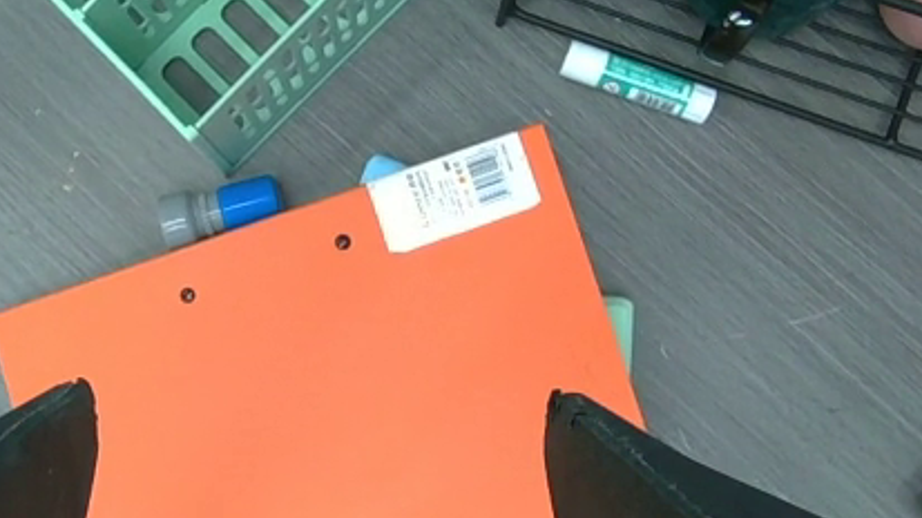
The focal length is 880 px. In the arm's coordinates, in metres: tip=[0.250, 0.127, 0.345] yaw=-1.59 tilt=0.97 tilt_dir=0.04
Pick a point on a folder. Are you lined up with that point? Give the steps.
Folder: pixel (322, 380)
Spot straight below the gripper: (372, 391)
Offset right in the picture: about -0.026 m
Offset up in the picture: about 0.005 m
Picture right, in the arm's axes = (cos(yaw), sin(yaw)) = (cos(-1.59), sin(-1.59)) = (-0.019, -1.000)
Picture up, in the arm's axes = (-sin(yaw), cos(yaw)) = (1.000, -0.019)
Move = offset right * picture right + offset up * picture up = -0.026 * (-0.019, -1.000) + 0.005 * (1.000, -0.019) = (0.005, 0.026) m
Goal = tip + move = (0.250, 0.127) + (0.005, 0.026) = (0.255, 0.153) m
Distance to move = sqrt(0.005^2 + 0.026^2) = 0.026 m
Lined up (within 0.02 m)? 0.026 >= 0.02, so no
